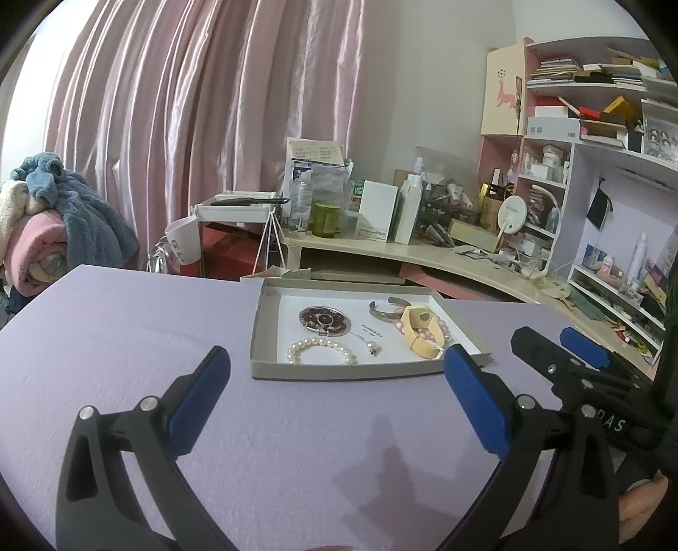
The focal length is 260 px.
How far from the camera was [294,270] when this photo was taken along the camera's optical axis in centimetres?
71.0

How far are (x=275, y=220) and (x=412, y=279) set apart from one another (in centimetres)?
46.0

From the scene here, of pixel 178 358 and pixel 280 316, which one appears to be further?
pixel 280 316

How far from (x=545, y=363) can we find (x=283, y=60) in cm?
120.6

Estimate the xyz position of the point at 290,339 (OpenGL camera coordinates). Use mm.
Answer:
(-59, -77, -314)

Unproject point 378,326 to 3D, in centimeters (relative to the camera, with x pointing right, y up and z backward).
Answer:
(5.8, -7.0, -36.8)

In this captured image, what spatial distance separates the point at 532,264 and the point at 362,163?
827 millimetres

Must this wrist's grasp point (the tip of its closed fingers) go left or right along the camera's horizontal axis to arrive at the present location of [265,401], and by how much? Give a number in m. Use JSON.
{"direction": "left", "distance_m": 0.068}

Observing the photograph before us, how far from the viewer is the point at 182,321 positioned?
11.83 inches

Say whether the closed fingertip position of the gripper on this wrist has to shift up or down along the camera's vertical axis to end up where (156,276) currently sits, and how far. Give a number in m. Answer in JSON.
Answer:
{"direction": "up", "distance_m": 0.035}

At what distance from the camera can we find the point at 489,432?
6.4cm

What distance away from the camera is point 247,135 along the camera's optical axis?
0.84 metres

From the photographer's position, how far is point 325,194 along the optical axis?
769 mm

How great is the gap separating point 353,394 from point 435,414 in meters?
0.09

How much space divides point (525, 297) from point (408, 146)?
2.650ft

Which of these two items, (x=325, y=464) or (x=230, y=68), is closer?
(x=325, y=464)

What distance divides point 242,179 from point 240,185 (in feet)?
0.08

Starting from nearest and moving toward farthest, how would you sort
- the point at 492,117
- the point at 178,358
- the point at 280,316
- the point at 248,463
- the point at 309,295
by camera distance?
1. the point at 248,463
2. the point at 178,358
3. the point at 280,316
4. the point at 309,295
5. the point at 492,117

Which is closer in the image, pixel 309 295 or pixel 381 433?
pixel 381 433

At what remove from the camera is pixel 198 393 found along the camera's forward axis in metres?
0.07

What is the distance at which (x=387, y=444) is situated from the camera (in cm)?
19.2

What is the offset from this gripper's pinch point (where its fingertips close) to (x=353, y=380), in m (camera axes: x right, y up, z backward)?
(0.017, -0.077, -0.134)

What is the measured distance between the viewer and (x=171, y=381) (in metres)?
0.21

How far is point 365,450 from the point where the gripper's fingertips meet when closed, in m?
0.13

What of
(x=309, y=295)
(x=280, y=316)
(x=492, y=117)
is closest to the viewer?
(x=280, y=316)

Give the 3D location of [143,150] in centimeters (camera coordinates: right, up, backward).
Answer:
(-79.1, 51.7, -74.7)

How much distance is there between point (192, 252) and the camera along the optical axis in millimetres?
597
